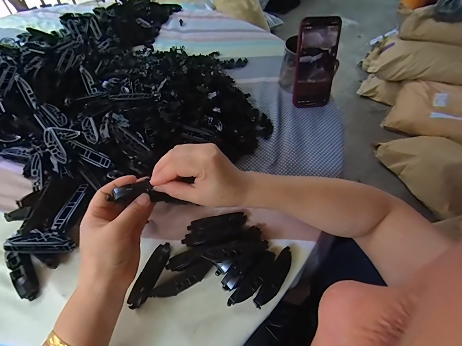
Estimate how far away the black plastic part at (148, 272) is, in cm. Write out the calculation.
Edge pixels: (167, 242), (131, 309)
Actual size ≈ 9.3 cm
Apparent size = √((167 − 131)² + (309 − 242)²) = 76 px
Focal length ≈ 250 px
Depth = focal length × actual size / apparent size = 250 × 9.3 / 76 = 30.6 cm
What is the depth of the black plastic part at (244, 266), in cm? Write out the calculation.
Edge pixels: (264, 241), (222, 287)
Actual size ≈ 7.8 cm
Apparent size = √((264 − 222)² + (287 − 241)²) = 62 px
Depth = focal length × actual size / apparent size = 250 × 7.8 / 62 = 31.5 cm
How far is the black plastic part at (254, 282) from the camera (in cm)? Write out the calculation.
Edge pixels: (273, 253), (229, 306)
Actual size ≈ 8.3 cm
Apparent size = √((273 − 229)² + (306 − 253)²) = 69 px
Depth = focal length × actual size / apparent size = 250 × 8.3 / 69 = 30.1 cm
